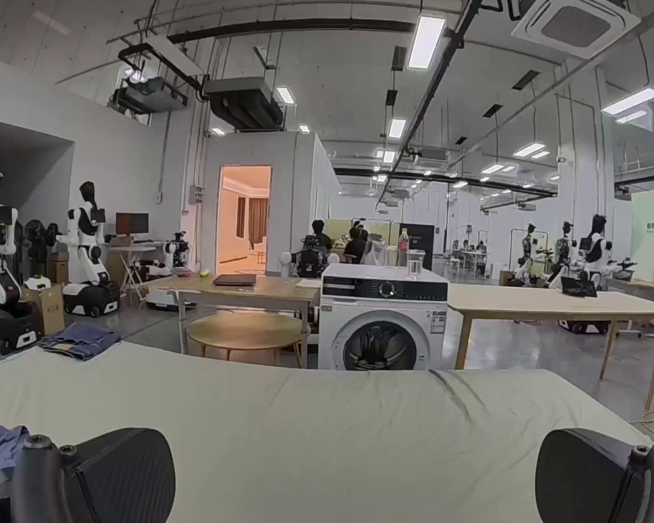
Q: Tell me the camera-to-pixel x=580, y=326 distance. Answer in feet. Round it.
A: 10 ft, roughly.
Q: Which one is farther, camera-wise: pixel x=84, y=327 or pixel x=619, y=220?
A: Pixel x=619, y=220, I'd say.
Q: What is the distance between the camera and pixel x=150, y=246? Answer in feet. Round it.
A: Close to 15 ft.
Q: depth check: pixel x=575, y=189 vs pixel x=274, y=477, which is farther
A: Pixel x=575, y=189 sits farther back.
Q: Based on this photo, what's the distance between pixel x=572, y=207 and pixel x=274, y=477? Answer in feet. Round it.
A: I'd say 23 ft.
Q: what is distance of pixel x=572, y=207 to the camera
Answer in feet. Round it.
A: It's about 17 ft away.
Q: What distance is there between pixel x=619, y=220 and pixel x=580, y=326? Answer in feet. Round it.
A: Best guess: 11 ft.
